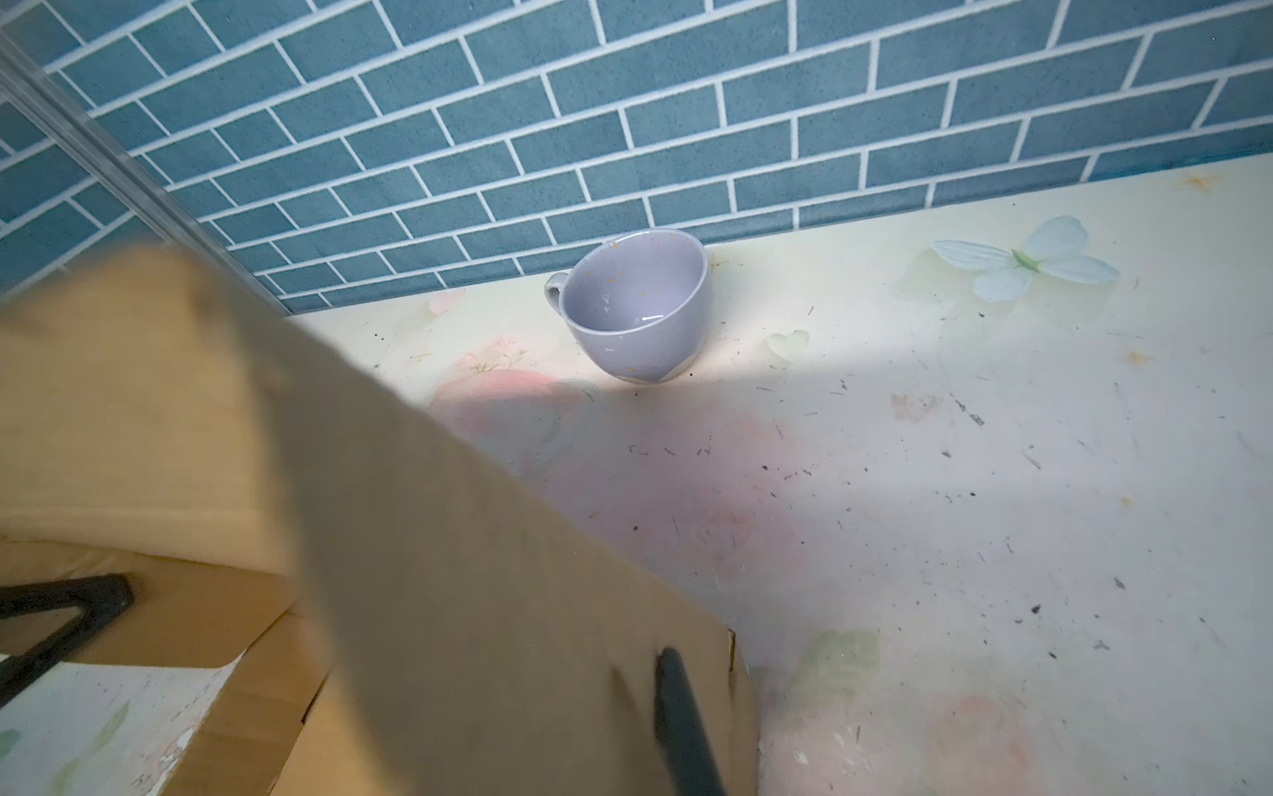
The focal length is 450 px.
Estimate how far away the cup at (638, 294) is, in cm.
39.5
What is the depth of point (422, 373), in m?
0.50
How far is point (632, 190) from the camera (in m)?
0.51
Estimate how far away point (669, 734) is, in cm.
7.0
